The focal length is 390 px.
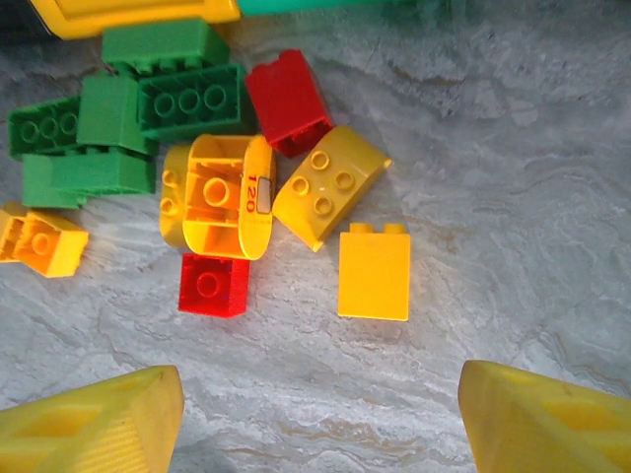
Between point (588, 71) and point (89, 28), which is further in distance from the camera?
point (89, 28)

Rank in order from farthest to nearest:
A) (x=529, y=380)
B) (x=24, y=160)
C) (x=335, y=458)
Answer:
1. (x=24, y=160)
2. (x=335, y=458)
3. (x=529, y=380)

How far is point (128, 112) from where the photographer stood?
21.4 centimetres

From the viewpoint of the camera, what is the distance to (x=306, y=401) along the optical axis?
0.694 ft

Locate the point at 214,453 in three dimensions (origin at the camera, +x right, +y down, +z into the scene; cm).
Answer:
(-6.0, 12.8, 22.5)

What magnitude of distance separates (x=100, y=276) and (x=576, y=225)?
27.6 cm

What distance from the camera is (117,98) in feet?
0.699

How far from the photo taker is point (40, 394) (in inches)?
10.29

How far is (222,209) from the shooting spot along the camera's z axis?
19.4cm

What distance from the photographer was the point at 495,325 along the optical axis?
0.187 meters

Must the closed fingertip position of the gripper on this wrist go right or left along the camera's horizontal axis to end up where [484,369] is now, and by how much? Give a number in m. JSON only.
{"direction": "right", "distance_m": 0.036}

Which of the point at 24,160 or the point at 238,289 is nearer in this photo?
the point at 238,289

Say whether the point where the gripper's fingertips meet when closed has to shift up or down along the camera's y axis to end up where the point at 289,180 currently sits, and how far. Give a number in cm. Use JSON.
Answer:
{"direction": "up", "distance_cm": 6.4}

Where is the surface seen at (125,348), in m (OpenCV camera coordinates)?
(-0.122, 0.071, 0.244)

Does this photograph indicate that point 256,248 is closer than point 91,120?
Yes

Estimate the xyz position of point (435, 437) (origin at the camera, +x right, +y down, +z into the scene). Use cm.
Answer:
(6.0, 10.1, 19.3)

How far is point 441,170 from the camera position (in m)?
0.196

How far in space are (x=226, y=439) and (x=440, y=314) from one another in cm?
14.3

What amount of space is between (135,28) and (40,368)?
230mm

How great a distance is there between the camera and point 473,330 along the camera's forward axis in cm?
19.0

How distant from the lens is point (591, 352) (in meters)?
0.176

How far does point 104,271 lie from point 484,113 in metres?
0.246

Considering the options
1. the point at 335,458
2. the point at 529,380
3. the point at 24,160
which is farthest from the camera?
the point at 24,160

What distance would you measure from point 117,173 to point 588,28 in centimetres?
24.9

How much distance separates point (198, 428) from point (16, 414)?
0.182 metres

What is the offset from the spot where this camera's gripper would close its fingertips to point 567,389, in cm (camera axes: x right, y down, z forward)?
(4.7, -0.6, -2.0)

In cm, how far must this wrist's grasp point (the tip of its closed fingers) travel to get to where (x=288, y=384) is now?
13.1
